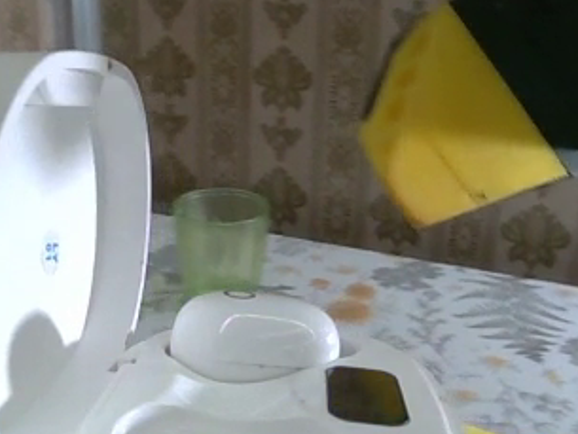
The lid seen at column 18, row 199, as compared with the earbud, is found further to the left in the image.
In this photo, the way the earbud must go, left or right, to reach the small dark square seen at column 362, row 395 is right.
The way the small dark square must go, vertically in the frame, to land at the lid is up.
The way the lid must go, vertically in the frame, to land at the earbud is down.
